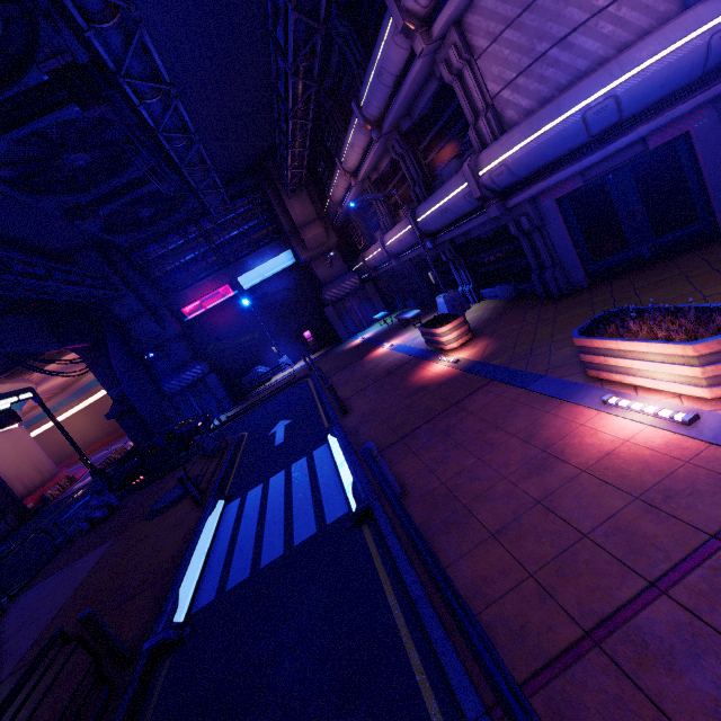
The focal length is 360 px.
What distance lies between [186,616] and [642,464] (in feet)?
24.2

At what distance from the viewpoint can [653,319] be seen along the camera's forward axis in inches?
206

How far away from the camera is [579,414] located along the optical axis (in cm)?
550

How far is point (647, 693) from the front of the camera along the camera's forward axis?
2.48 meters

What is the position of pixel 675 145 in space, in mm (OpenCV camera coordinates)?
(7308, -4981, 8367)

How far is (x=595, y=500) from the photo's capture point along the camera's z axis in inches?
159

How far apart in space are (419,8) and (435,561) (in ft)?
39.3

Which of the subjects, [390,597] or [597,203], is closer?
[390,597]

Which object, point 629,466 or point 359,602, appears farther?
point 359,602

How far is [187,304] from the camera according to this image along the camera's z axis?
1035 inches

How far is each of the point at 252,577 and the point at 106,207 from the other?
56.2 feet

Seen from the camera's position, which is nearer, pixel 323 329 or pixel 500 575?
pixel 500 575

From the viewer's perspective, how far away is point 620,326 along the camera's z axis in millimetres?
5531

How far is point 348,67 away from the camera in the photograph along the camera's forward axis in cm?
1537

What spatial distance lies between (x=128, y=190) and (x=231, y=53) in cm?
730

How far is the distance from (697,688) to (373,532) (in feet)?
13.2

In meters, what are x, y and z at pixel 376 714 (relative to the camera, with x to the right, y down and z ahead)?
(0.15, 3.35, 3.41)

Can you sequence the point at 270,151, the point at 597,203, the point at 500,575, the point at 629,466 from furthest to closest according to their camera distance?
the point at 270,151
the point at 597,203
the point at 629,466
the point at 500,575

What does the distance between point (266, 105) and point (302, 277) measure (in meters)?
12.7

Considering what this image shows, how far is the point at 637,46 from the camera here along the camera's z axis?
7.03 meters

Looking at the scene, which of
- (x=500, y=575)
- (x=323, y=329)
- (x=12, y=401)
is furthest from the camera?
(x=323, y=329)

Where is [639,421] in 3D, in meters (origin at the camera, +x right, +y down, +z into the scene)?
(3.64, 0.80, 4.71)

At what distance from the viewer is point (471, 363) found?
9.58 metres
